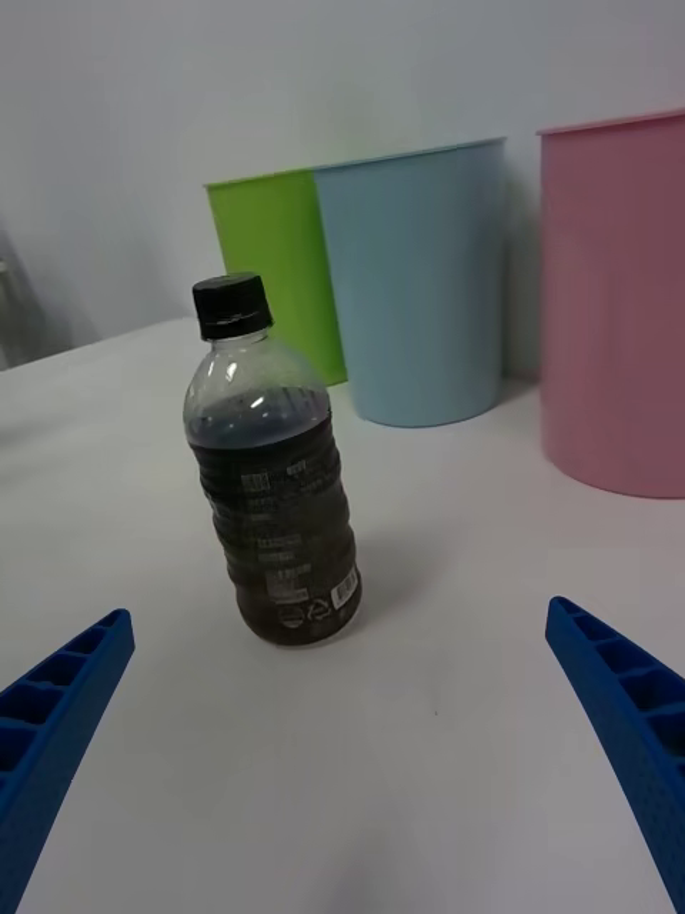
How much jaw opening does the black cap require? Round it.
~1 in
Could you figure out which of the pink bin and the bottle is farther away?
the pink bin
For the bottle, is its width over 1 in? Answer yes or no.
yes
How long is the bottle, as best you can tell? Round it.
~7 in
